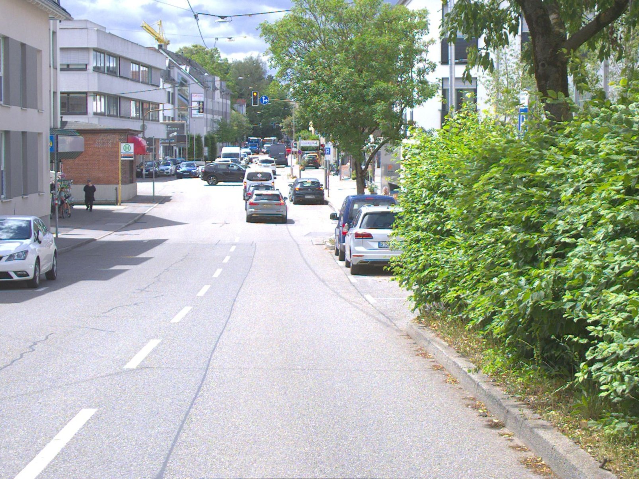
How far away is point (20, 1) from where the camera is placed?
42.6 metres

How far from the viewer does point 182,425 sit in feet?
31.8

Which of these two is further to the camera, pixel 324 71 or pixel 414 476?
pixel 324 71

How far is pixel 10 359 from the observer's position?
13616 mm

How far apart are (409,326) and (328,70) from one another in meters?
25.7

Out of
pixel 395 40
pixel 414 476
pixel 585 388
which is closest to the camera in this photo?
pixel 414 476

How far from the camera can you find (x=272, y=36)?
4574cm

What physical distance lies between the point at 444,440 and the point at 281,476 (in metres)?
1.66

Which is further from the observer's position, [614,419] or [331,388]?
[331,388]

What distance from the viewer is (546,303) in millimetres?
8923

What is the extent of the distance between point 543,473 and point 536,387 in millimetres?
2151

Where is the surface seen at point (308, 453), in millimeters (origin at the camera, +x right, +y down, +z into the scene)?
(-66, 1334, 8594)

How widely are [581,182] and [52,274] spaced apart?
2386cm

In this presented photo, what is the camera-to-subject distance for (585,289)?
8.39 m

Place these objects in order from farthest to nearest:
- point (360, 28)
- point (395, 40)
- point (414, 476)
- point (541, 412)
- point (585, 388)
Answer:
point (360, 28) → point (395, 40) → point (541, 412) → point (585, 388) → point (414, 476)

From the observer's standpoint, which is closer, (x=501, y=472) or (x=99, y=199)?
(x=501, y=472)

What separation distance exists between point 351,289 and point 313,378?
14.0 m

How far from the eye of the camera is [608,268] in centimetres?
692

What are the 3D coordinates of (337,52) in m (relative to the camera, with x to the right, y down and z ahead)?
(0.57, -5.85, 43.20)

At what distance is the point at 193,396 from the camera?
1123 centimetres

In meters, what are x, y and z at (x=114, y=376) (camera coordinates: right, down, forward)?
(-1.86, 1.24, 12.43)

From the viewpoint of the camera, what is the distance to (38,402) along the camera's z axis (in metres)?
10.6

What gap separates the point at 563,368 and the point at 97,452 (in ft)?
13.1
